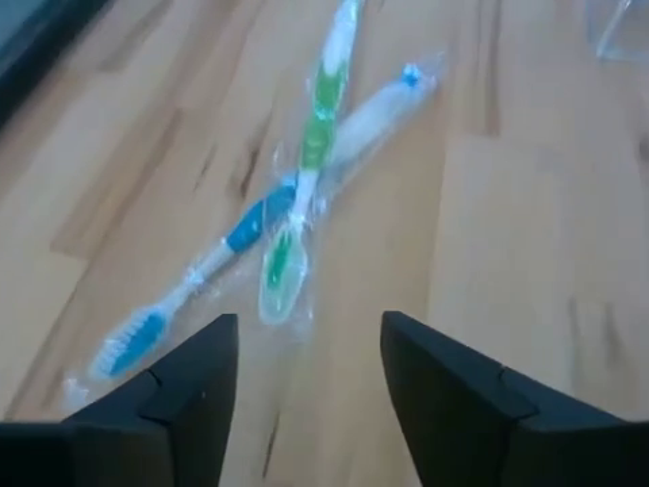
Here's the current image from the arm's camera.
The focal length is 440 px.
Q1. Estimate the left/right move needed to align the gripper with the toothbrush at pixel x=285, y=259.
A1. 0.7 centimetres left

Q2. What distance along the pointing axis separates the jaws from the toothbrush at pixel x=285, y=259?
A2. 3.1 centimetres

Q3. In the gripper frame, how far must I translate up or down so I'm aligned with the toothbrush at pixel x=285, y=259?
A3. 0.5 centimetres up

